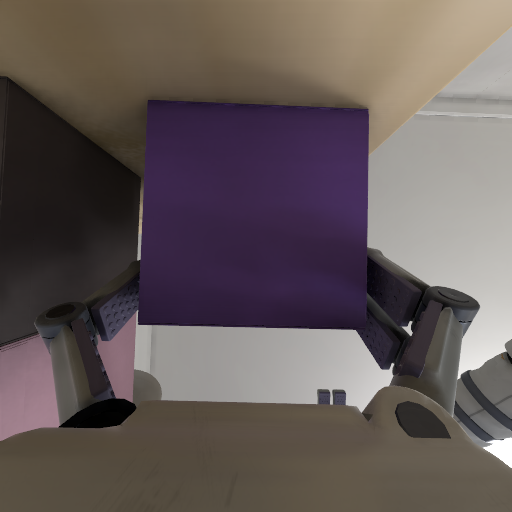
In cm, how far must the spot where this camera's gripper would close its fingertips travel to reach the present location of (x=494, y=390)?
45.0

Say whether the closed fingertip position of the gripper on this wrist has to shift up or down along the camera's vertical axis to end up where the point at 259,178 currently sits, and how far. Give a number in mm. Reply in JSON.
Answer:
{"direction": "up", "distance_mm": 47}

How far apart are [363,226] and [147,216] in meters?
0.096

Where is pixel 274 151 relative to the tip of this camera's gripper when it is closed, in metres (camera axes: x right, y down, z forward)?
(0.010, -0.060, -0.039)

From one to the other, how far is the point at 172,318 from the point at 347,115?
0.120 meters

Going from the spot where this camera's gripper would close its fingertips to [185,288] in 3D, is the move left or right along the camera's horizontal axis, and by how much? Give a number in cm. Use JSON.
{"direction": "left", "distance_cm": 2.9}

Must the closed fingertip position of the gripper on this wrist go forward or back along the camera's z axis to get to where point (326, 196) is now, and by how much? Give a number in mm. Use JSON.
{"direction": "back", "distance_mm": 39}

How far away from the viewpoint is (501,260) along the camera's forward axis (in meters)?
1.155

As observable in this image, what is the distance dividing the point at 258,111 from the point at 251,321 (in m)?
0.094

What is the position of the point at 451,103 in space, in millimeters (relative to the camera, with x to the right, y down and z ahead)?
(1118, -872, 1160)

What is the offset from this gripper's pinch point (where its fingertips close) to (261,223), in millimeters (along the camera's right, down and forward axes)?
(4, -27, -40)

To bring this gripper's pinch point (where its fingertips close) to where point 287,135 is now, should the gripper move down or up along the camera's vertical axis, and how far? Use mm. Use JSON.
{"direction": "up", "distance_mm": 67}

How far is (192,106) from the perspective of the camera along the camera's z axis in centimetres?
9.1

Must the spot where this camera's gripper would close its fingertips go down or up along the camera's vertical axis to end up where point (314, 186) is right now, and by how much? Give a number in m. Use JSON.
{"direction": "up", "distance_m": 0.044}

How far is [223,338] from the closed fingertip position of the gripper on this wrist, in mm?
1093

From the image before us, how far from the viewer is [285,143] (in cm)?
9.1

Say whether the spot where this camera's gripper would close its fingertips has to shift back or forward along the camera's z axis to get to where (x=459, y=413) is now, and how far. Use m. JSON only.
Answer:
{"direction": "forward", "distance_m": 0.204}

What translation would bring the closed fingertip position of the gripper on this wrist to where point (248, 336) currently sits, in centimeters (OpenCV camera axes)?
(-4.0, 43.0, 98.7)

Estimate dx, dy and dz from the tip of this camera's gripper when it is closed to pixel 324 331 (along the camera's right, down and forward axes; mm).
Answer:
(382, 406, 996)

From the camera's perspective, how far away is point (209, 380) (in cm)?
110.7
